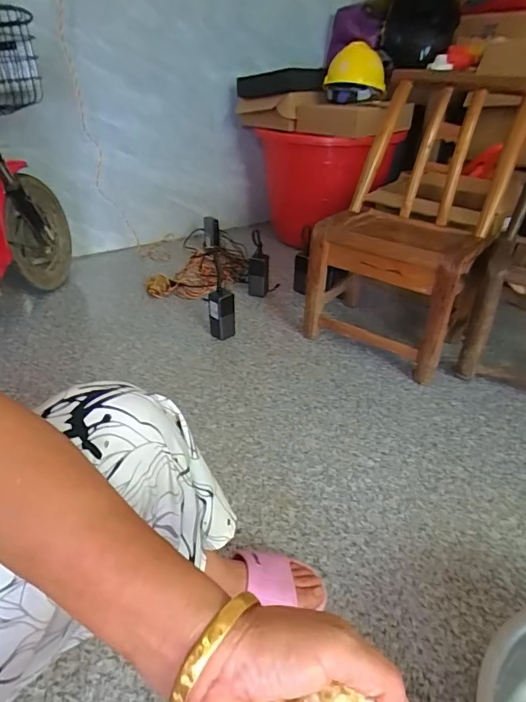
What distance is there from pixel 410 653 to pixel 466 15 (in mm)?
2426

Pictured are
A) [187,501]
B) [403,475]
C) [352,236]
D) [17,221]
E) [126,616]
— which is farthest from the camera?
[17,221]

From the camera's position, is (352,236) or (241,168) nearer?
(352,236)

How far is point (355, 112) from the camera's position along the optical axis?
1.398 metres

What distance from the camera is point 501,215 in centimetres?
126.2

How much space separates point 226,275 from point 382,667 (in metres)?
1.421

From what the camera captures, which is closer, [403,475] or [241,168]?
[403,475]

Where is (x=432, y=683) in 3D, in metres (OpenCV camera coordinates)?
(0.210, 0.412, 0.556)

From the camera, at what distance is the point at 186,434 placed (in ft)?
1.307

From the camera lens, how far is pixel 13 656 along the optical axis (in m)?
0.315

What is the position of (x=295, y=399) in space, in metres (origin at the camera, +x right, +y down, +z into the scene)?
(0.074, 0.111, 1.015)

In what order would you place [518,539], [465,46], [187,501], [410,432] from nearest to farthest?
[187,501] < [518,539] < [410,432] < [465,46]

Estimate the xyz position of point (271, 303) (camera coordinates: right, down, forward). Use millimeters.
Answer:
(28, -149, 1404)

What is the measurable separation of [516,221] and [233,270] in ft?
2.824

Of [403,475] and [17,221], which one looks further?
[17,221]

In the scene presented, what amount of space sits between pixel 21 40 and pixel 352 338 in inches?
44.53

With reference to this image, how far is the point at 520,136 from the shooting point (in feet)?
3.712

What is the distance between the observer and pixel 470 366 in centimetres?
107.3

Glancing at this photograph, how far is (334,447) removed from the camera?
35.29 inches

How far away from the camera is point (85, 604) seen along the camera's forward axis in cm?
23.0

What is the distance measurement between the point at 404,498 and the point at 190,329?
72.6 centimetres

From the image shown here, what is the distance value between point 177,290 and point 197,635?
1.302 m

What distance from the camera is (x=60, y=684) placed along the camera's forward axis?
54.7cm
